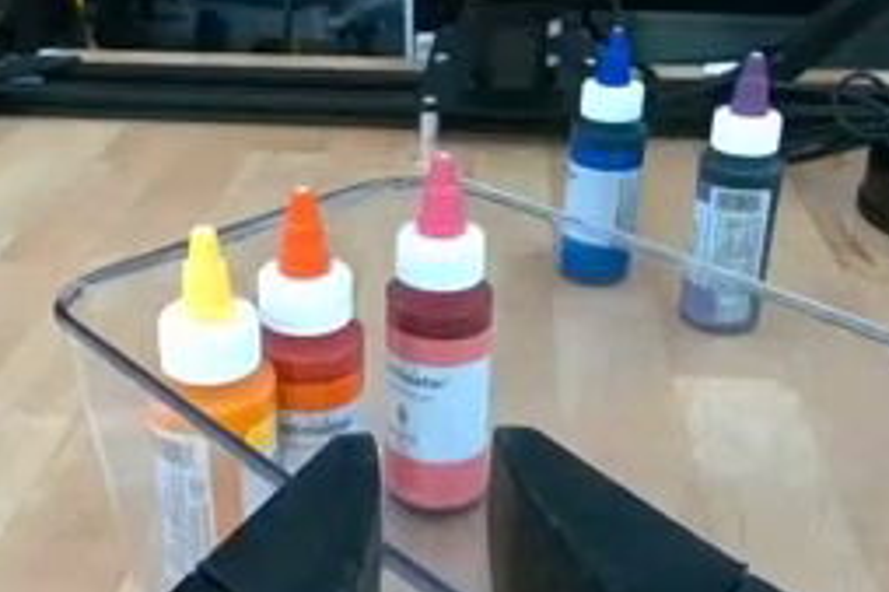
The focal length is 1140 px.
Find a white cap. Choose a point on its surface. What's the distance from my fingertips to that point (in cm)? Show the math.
Where the fingertips would meet: at (444, 486), depth ~ 11.0 cm
White cap: at (302, 299), depth ~ 31.9 cm
Ahead = object depth - fingertip depth = 31.9 - 11.0 = 20.9 cm
Right of the fingertips ~ -2.0 cm
Down from the fingertips ~ -1.6 cm
Distance = sqrt(ahead**2 + right**2 + down**2) = sqrt(20.9**2 + (-2.0)**2 + (-1.6)**2) = 21.1 cm
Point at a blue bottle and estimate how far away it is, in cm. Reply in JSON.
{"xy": [614, 99], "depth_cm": 50.5}
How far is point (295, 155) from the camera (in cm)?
71.3
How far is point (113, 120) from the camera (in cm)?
78.3
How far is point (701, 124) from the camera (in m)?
0.732
